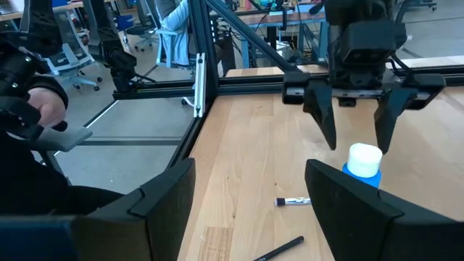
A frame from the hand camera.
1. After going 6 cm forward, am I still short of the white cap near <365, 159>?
yep
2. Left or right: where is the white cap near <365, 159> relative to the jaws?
My answer: right.
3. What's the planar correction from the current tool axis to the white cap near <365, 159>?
You'd move 11.0 cm to the right and 4.4 cm down.
